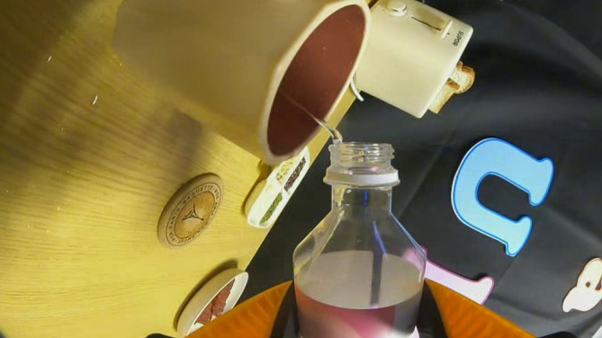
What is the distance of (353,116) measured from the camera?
75.3 cm

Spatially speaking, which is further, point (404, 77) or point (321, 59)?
point (404, 77)

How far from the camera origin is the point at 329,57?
0.460ft

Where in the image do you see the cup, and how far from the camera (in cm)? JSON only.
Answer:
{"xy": [240, 64], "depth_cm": 8.1}

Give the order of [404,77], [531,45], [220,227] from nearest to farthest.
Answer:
[220,227] → [404,77] → [531,45]

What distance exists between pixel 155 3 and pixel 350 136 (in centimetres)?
67.8

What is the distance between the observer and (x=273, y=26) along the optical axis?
0.077 m

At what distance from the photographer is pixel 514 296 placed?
0.592 metres

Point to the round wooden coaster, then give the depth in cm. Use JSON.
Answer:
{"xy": [190, 210], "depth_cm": 25.6}

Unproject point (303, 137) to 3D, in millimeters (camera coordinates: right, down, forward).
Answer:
(1, -16, 135)

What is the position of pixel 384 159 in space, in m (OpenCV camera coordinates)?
(0.033, -0.004, 0.113)

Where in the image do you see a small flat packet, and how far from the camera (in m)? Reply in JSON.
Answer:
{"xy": [277, 188], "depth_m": 0.427}

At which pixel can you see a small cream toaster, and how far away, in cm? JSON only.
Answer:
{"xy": [413, 52], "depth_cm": 36.8}

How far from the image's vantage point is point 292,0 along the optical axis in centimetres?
7.9

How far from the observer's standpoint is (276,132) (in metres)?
0.125

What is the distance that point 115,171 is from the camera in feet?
0.546

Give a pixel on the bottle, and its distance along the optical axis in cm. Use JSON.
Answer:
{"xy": [358, 293], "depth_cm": 10.2}

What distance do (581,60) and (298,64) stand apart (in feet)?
4.121

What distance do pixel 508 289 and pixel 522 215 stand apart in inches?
9.89

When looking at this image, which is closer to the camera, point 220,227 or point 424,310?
point 424,310

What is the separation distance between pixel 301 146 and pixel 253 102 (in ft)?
0.168

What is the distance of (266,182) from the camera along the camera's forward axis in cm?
38.0
